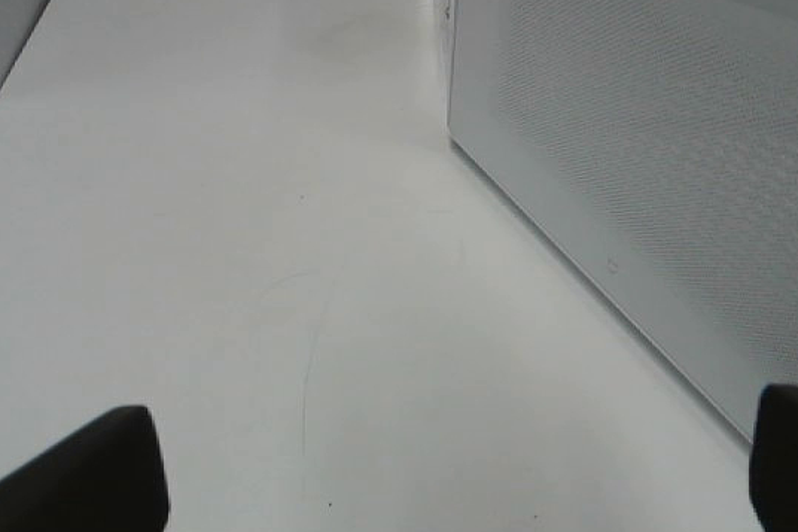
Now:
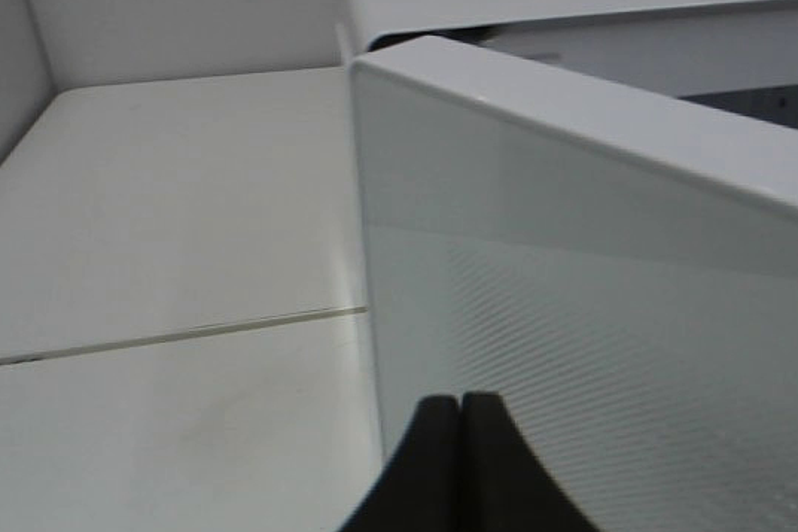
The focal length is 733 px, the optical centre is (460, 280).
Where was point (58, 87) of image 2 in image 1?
out of view
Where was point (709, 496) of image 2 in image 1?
[628, 23]
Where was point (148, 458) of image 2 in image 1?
[282, 55]
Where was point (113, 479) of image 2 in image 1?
[259, 63]
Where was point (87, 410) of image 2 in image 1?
[235, 19]
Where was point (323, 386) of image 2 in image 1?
[407, 31]
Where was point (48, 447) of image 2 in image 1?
[211, 38]
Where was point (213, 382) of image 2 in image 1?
[325, 15]
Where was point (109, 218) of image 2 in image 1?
out of view
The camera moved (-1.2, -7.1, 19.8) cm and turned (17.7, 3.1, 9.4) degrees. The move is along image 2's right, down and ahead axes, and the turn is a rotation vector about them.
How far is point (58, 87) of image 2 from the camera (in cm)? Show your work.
Match in image 1: out of view, so can't triangulate
Estimated depth: about 104.3 cm
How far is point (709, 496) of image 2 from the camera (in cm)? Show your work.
Match in image 1: (628, 23)
Lens distortion: small
Without the rotation = (628, 23) rotated by (-17.7, -3.1, -9.4) degrees = (555, 241)
Disparity in y = 241 - 496 = -255 px
Pixels from centre = 241 - 280 = -39 px
Depth = (focal length * move down - pixels from centre * move ahead) / disparity = (733 * (-7.1) - (-39) * 19.8) / (-255) = (-5204.3 - (-772.2)) / (-255) = -4432.1 / (-255) = 17.4 cm
